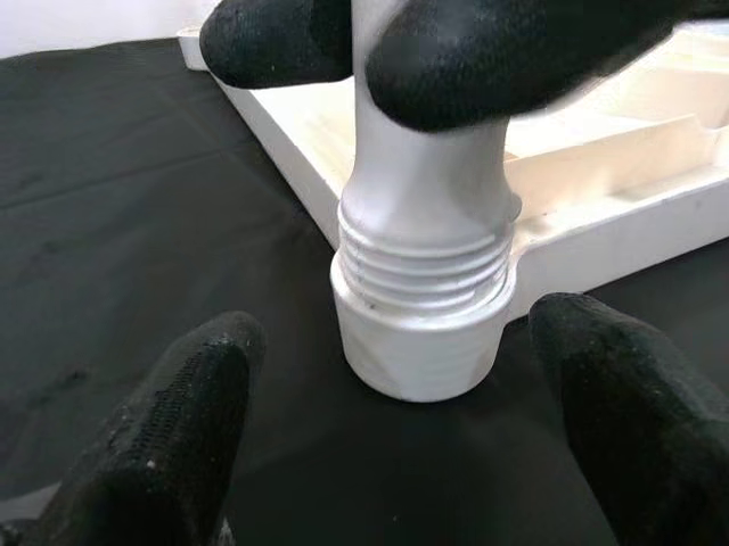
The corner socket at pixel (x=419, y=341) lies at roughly 5.3 inches from the camera.
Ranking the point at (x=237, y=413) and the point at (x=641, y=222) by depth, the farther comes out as the point at (x=641, y=222).
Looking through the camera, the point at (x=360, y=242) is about 4.8 inches away.
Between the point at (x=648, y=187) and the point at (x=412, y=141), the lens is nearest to the point at (x=412, y=141).
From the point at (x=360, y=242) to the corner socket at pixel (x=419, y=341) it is 1.4 inches.
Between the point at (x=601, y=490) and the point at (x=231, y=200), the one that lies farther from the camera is the point at (x=231, y=200).
